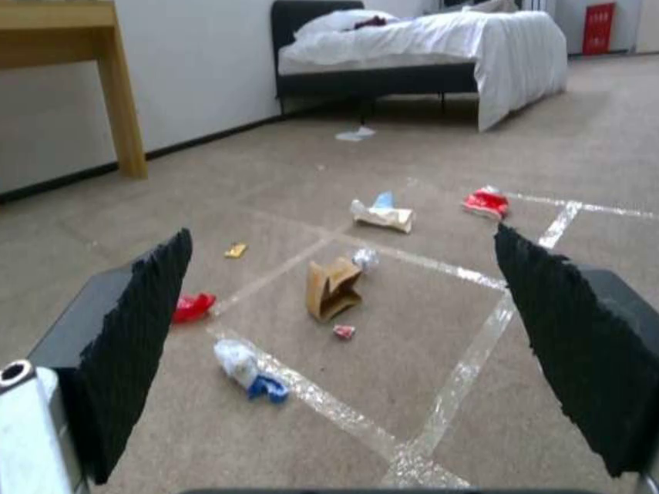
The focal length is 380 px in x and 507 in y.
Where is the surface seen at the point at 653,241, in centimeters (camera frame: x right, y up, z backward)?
(91.5, 1.1, -108.8)

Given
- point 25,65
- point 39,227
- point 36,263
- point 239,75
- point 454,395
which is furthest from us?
point 239,75

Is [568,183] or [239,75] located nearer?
[568,183]

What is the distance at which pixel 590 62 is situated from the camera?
4.87m

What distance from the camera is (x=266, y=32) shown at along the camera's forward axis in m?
3.44

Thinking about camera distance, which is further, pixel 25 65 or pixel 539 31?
pixel 539 31

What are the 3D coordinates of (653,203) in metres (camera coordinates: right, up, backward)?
(1.091, 0.111, -1.300)

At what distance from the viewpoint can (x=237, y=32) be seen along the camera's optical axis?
320.7 centimetres

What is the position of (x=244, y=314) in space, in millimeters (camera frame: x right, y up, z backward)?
(-222, -131, -974)

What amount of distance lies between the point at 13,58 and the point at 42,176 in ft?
1.70

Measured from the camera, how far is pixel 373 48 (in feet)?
9.32

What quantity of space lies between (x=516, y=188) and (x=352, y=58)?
1809 mm

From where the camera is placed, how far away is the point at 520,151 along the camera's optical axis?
6.484 feet

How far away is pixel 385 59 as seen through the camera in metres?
2.79

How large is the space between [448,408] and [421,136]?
198.9 cm

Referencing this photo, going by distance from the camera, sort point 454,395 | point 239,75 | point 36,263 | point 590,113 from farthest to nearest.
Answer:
point 239,75 → point 590,113 → point 36,263 → point 454,395

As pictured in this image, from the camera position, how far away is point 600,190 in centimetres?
143.1

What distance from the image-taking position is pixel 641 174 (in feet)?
5.01

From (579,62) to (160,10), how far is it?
5.08 metres

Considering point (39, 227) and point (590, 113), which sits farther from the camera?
point (590, 113)

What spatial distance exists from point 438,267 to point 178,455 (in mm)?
757

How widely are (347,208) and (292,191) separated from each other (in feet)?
1.24

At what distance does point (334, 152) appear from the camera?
235.9 centimetres
